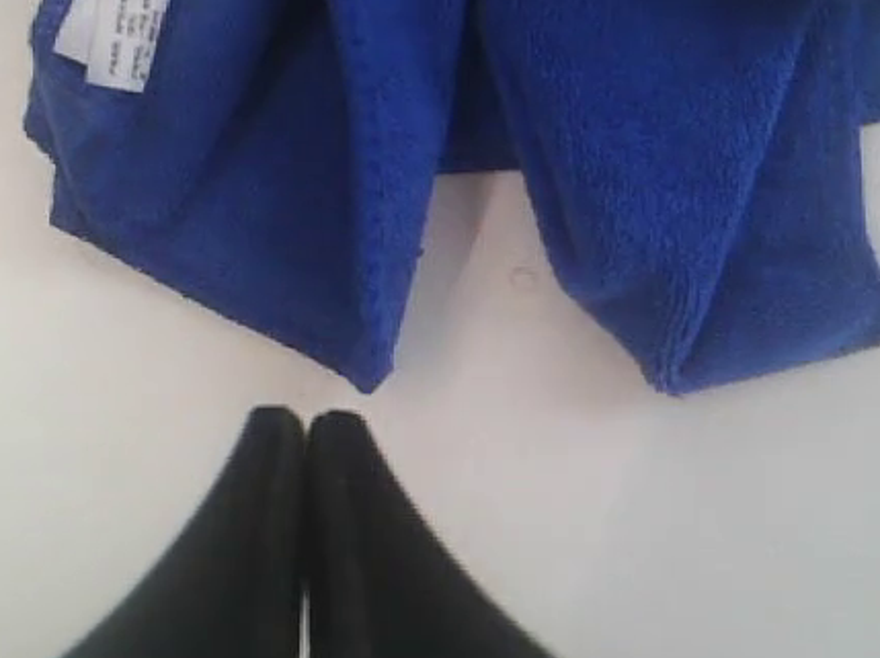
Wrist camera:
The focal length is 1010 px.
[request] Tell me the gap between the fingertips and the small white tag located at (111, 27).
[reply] 11.3 cm
